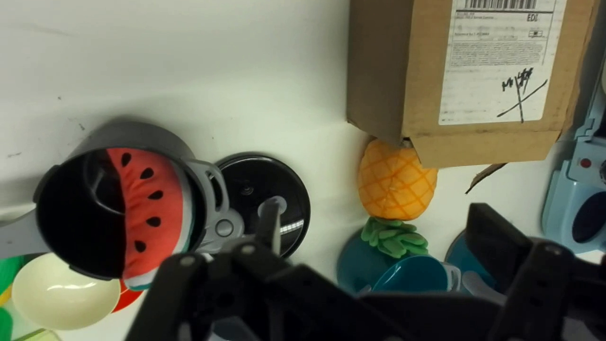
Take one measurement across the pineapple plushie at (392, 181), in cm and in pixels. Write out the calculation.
Actual size ≈ 7.8 cm
Edge pixels: (358, 173), (433, 192)
Apparent size = √((433 − 358)² + (192 − 173)²) = 77 px
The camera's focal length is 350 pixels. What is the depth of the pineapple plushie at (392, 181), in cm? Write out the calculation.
Depth = focal length × actual size ÷ apparent size = 350 × 7.8 ÷ 77 = 35.5 cm
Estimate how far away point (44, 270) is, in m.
0.290
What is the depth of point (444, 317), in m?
0.088
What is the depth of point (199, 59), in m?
0.307
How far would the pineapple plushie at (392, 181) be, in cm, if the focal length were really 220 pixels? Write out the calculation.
Depth = focal length × actual size ÷ apparent size = 220 × 7.8 ÷ 77 = 22.3 cm
